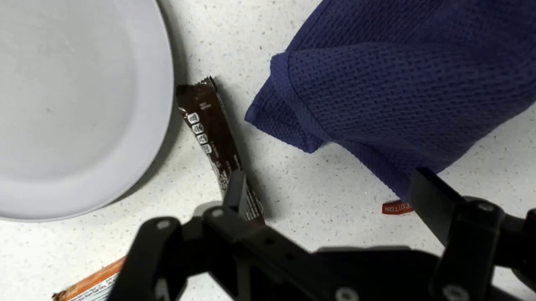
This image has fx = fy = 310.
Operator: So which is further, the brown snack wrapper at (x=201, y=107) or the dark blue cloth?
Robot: brown snack wrapper
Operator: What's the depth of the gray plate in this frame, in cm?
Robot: 24.5
